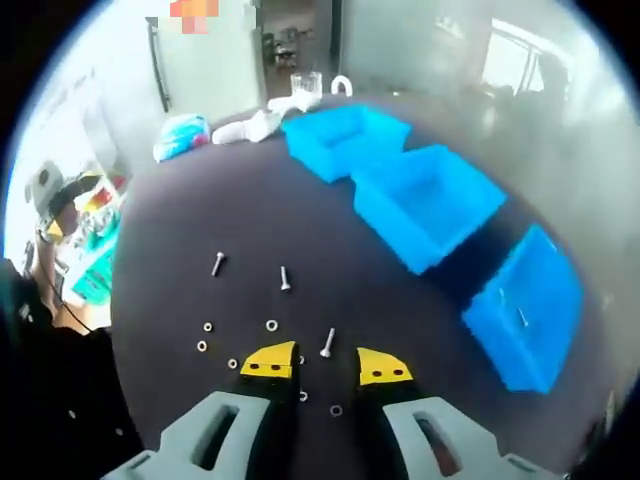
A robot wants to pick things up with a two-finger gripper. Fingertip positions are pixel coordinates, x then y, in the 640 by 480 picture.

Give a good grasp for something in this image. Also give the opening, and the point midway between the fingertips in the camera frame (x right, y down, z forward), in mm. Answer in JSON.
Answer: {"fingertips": [[456, 230], [473, 246]], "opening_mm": 26, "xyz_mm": [143, -9, 196]}

